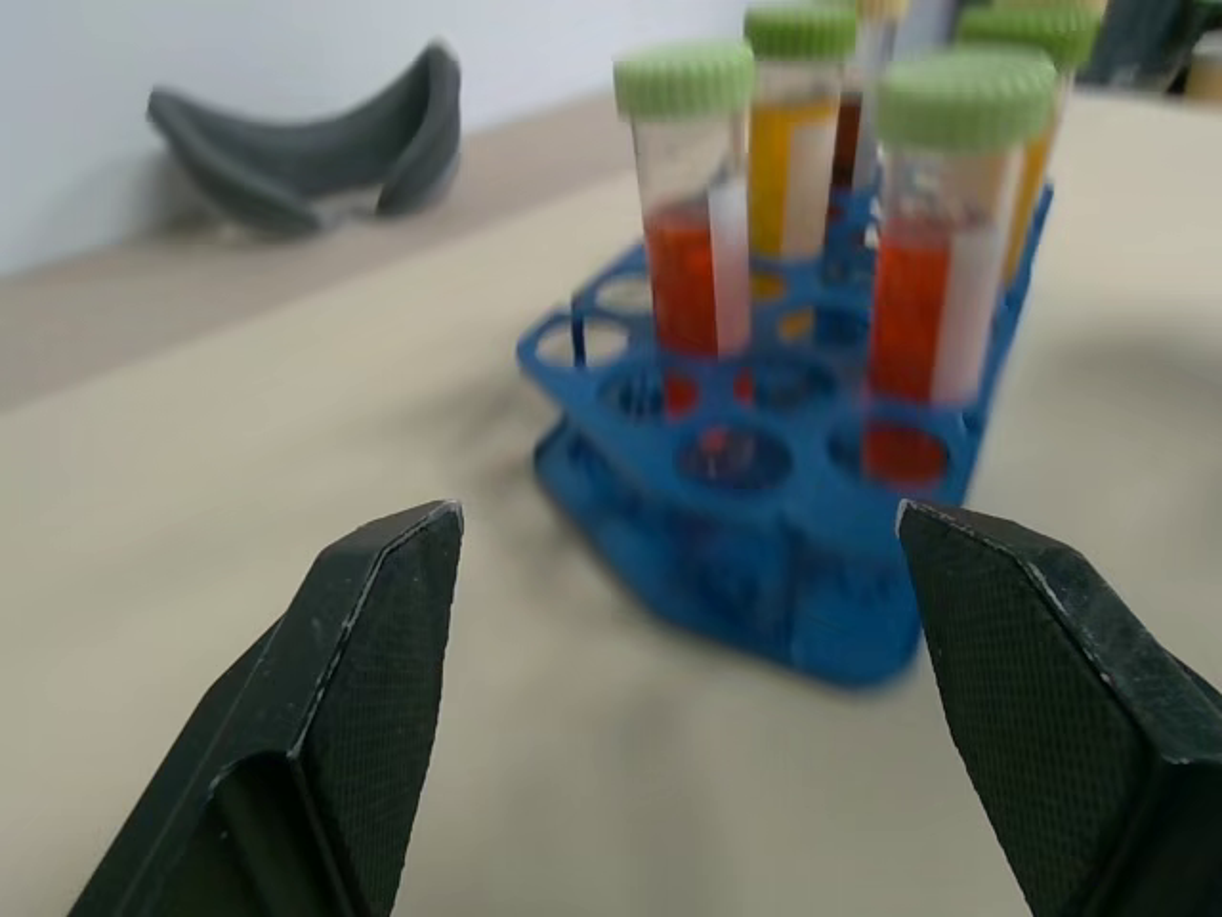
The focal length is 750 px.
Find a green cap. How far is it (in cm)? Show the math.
Pixel: (961, 100)
Edges: (879, 100), (1053, 100)
Size in pixels = 1053 − 879 = 174 px
Actual size ≈ 3.7 cm
Depth = focal length × actual size ÷ size in pixels = 750 × 3.7 ÷ 174 = 15.9 cm
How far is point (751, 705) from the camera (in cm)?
17.2
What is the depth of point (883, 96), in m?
0.168
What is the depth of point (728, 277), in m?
0.214
